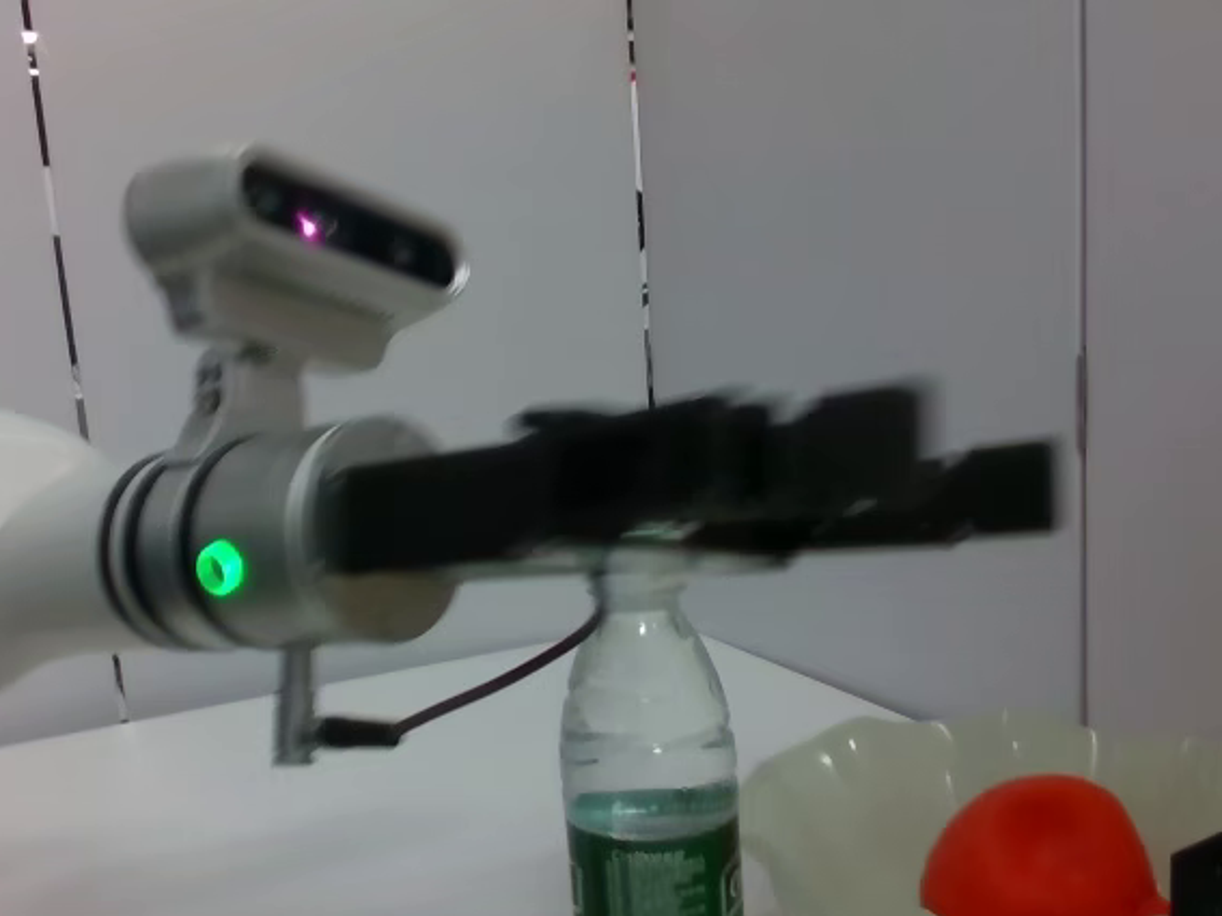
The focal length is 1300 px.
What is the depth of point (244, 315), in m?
0.367
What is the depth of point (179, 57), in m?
0.831
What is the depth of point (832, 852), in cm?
54.0
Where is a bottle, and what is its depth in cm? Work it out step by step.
Position in the image: (649, 764)
Edge pixels: (565, 802), (735, 794)
Apparent span = √((735 − 565)² + (802 − 794)²) = 170 px
Actual span ≈ 5.7 cm
Depth = focal length × actual span / apparent span = 1300 × 5.7 / 170 = 43.6 cm
